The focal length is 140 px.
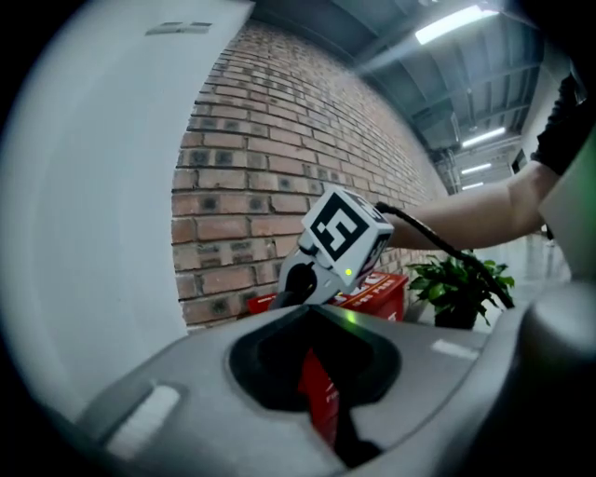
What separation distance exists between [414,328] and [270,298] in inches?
11.44

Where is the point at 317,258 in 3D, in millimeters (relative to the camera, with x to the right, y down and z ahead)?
(19, 30, 183)

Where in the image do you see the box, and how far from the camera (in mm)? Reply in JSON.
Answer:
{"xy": [373, 292], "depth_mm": 264}

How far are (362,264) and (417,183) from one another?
1.640 metres

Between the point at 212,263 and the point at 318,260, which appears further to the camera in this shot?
the point at 212,263

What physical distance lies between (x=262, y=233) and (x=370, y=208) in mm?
268

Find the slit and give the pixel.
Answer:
(319, 391)

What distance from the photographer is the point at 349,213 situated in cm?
12.5

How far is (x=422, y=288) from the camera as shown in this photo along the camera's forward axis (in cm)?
50.4

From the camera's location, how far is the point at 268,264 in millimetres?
345

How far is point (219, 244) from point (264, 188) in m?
0.184

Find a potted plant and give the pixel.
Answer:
(462, 288)

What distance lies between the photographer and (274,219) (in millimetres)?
366

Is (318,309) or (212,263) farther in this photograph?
(212,263)

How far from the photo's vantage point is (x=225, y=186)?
1.009ft

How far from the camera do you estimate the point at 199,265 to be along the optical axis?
0.863 ft

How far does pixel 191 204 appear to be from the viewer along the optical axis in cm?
26.4

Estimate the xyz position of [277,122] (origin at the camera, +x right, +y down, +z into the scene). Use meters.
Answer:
(-0.086, -0.388, 0.398)

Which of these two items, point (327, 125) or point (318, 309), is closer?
point (318, 309)

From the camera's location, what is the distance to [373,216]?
12.5 cm
